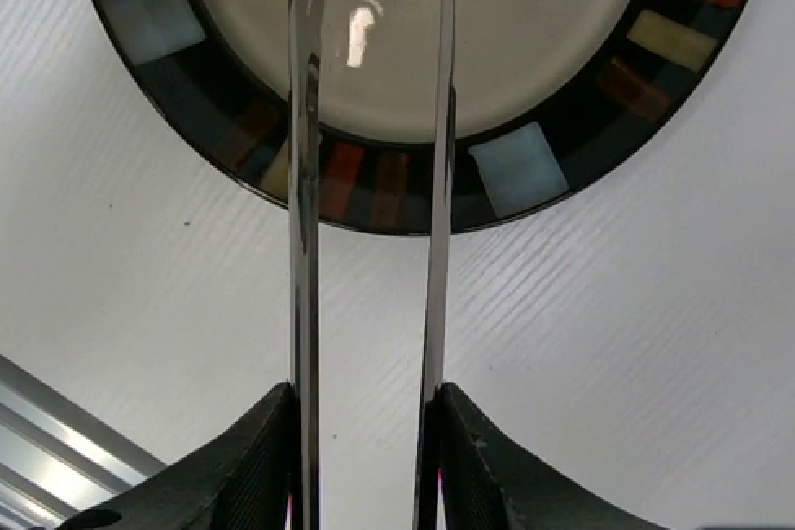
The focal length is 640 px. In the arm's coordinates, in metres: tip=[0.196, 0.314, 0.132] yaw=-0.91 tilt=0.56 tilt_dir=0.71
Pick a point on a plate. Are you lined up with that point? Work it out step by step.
Plate: pixel (598, 13)
Spot straight below the gripper: (375, 262)
Error right in the image ≈ 0.076 m
Error up in the image ≈ 0.094 m
Image right, in the arm's axes = (cos(yaw), sin(yaw)) = (cos(-0.91), sin(-0.91)) = (0.614, -0.790)
Image up, in the arm's axes = (-sin(yaw), cos(yaw)) = (0.790, 0.614)
Move = error right × image right + error up × image up = 0.076 × (0.614, -0.790) + 0.094 × (0.790, 0.614) = (0.121, -0.002) m
Target = tip + move = (0.196, 0.314) + (0.121, -0.002) = (0.317, 0.312) m
Distance to move = √(0.121² + (-0.002)²) = 0.121 m
Lined up (within 0.02 m)? 0.121 ≥ 0.02, so no
